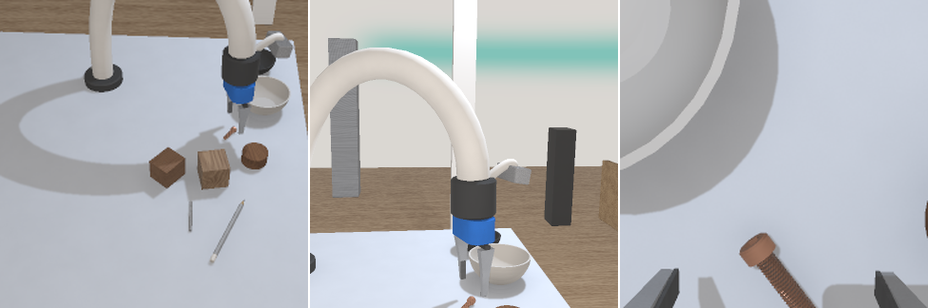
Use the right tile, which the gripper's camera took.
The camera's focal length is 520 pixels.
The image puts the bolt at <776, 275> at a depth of 18.3 cm.
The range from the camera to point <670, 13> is 17.4 cm.
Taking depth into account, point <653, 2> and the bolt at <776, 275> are 10.2 cm apart.
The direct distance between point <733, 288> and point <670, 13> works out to 10.1 cm.
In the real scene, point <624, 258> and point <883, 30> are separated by 12.4 cm, point to point.
